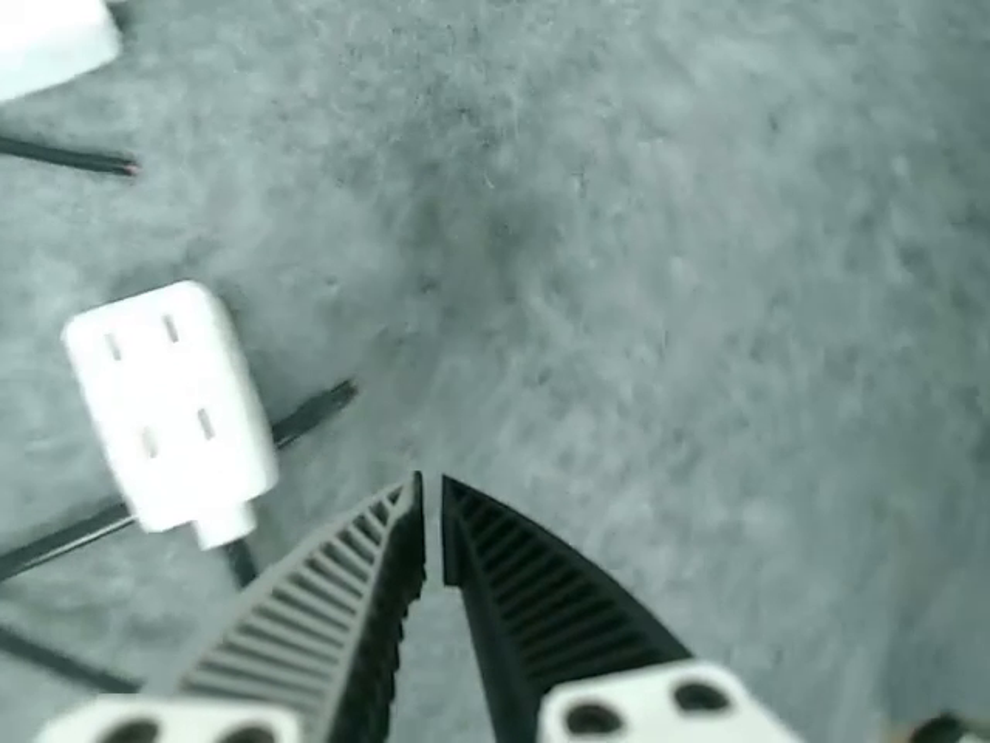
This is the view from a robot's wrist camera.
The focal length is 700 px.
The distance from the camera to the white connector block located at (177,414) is 15 cm.
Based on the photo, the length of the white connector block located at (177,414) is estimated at 6 cm.
